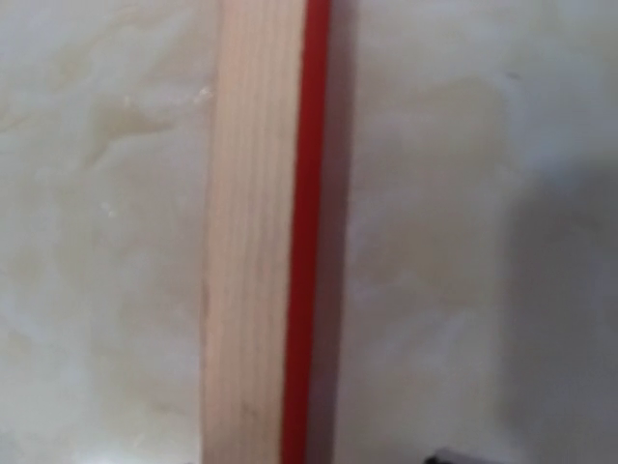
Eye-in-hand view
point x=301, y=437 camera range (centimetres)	9.9
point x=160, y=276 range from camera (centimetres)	10.8
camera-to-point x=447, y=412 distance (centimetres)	9.4
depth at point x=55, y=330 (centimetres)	11.7
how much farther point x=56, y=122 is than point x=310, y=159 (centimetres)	2.0
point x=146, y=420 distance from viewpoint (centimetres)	11.0
